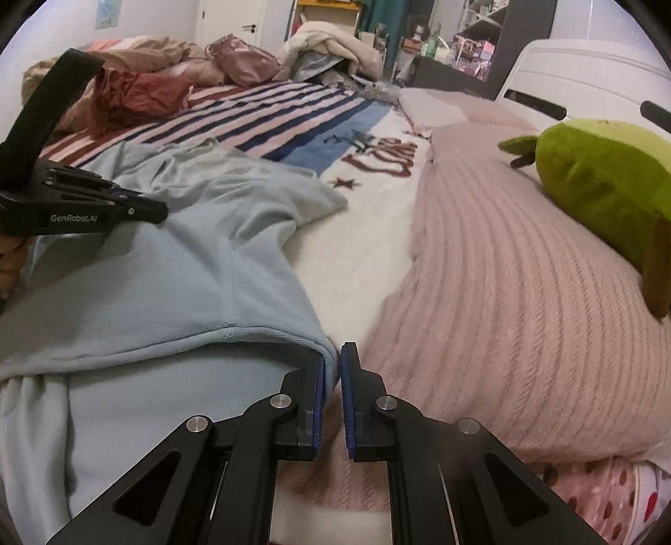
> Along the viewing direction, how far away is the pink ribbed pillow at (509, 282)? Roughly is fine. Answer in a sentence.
Along the camera's viewing axis, the pink ribbed pillow at (509, 282) is 0.12 m out.
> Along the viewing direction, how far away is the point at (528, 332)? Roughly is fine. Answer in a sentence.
Along the camera's viewing axis, the point at (528, 332) is 0.10 m out.
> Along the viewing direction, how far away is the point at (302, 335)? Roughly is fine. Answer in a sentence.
Along the camera's viewing axis, the point at (302, 335) is 0.12 m out.
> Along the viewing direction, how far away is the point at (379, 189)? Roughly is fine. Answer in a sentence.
Along the camera's viewing axis, the point at (379, 189) is 0.32 m out.
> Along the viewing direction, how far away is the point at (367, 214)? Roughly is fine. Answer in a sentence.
Along the camera's viewing axis, the point at (367, 214) is 0.27 m out.
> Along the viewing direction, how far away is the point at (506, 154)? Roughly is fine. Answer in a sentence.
Along the camera's viewing axis, the point at (506, 154) is 0.31 m out.
